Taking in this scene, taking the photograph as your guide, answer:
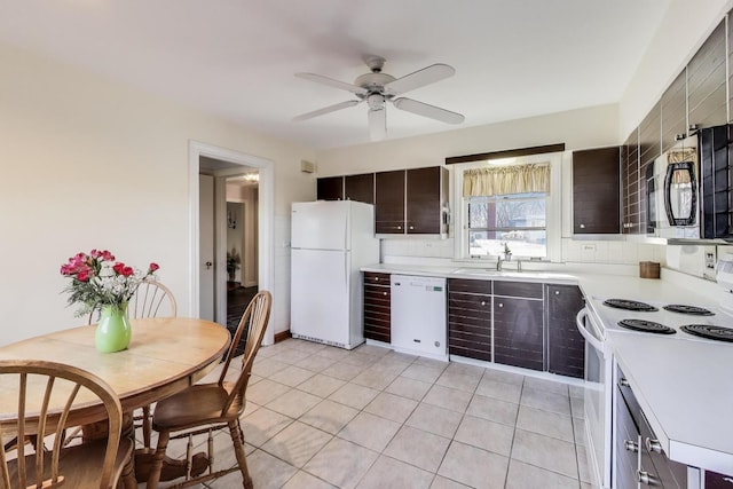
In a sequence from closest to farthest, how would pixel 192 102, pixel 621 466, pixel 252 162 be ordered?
pixel 621 466
pixel 192 102
pixel 252 162

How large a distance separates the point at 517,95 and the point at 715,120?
1996 millimetres

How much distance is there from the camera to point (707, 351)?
44.7 inches

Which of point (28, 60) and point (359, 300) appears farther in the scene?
point (359, 300)

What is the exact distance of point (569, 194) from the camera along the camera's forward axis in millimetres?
3262

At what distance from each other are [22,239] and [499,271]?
12.7ft

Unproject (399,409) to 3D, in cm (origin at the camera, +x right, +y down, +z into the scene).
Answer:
(25, 126, 246)

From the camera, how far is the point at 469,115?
3359mm

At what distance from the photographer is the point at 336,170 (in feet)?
15.3

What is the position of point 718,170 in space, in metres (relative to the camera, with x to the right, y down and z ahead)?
(1.17, -0.25, 1.07)

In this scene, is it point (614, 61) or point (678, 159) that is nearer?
point (678, 159)

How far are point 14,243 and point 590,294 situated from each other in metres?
3.77

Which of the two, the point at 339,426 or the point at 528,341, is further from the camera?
the point at 528,341

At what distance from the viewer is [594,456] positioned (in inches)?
65.5

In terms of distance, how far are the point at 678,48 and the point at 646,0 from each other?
32 centimetres

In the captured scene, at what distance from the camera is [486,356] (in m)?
3.16

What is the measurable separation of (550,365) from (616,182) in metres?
1.71

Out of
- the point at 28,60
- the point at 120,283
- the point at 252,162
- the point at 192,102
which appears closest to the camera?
the point at 120,283

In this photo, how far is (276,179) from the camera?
4043 mm

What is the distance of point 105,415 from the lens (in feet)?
3.65

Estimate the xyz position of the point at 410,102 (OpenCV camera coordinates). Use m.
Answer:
(0.31, -0.99, 2.24)

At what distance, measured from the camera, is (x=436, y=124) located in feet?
11.9

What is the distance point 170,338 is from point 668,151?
2.64 m
